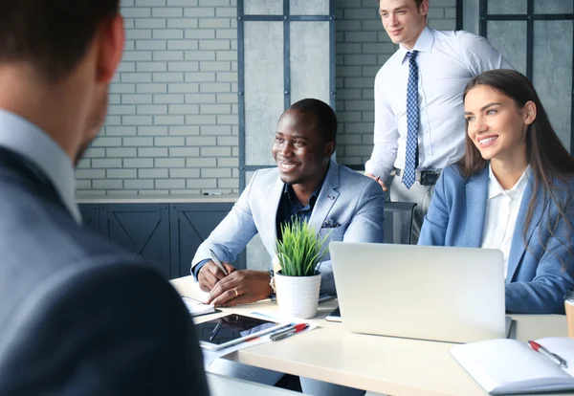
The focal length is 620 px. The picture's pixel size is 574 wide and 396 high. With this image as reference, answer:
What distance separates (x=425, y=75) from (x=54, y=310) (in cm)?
318

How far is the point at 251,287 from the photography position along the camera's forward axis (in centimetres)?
195

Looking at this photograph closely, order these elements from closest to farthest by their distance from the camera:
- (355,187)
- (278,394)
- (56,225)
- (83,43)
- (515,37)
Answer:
(56,225) < (83,43) < (278,394) < (355,187) < (515,37)

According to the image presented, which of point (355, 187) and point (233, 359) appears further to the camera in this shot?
point (355, 187)

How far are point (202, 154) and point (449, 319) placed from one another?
14.5ft

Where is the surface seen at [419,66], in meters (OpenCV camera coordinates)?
(0.71, -0.70, 3.31)

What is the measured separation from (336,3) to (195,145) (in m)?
1.84

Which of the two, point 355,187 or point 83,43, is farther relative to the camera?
point 355,187

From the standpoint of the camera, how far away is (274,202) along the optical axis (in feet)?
8.22

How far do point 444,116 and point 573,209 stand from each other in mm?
1236

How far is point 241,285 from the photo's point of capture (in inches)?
76.4

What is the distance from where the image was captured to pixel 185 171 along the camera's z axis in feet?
18.8

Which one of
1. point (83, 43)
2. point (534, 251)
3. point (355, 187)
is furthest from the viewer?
point (355, 187)

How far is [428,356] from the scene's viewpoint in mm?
1430

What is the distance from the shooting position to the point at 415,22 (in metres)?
3.17

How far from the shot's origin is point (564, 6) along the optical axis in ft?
16.4

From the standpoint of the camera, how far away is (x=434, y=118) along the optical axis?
327 centimetres

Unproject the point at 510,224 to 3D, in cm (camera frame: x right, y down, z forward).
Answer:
(79, 9, 221)

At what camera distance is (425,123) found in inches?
130

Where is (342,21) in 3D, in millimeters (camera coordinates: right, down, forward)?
(504, -1617, 5676)

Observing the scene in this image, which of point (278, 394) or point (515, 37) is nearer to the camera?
point (278, 394)

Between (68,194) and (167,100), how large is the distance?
17.9 feet

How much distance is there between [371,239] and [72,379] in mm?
2115
